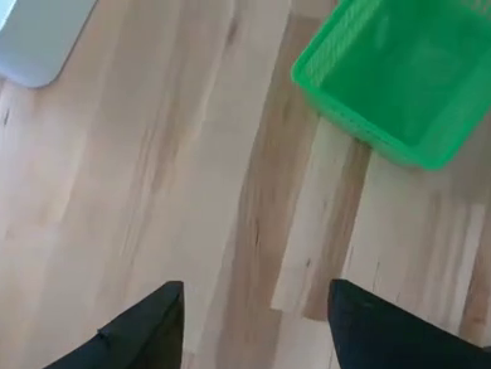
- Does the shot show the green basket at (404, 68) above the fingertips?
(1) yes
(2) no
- 1
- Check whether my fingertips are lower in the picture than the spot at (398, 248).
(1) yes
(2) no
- 1
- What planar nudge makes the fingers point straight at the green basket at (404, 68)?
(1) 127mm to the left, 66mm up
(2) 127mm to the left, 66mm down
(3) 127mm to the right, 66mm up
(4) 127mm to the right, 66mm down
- 3
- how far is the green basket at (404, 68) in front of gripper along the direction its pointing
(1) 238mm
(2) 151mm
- 1
